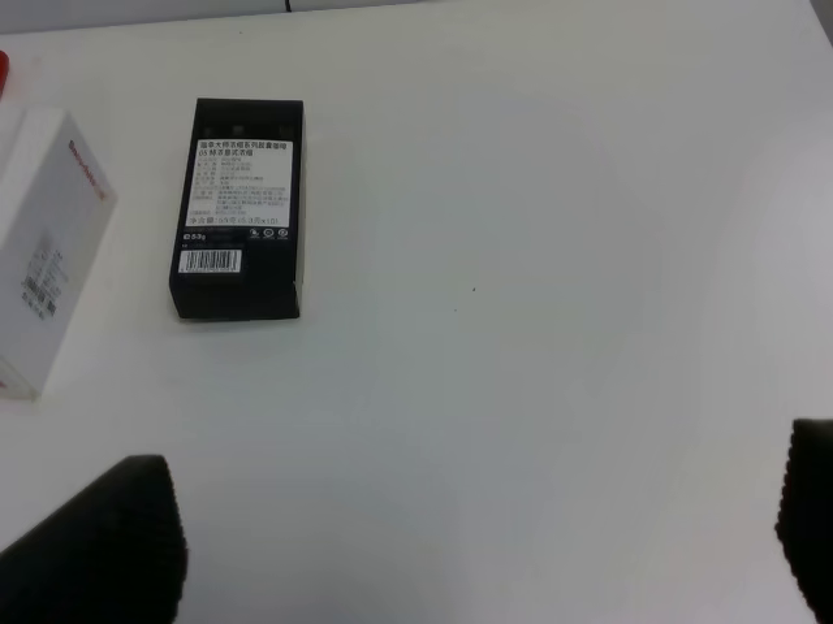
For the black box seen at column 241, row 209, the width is 7 centimetres.
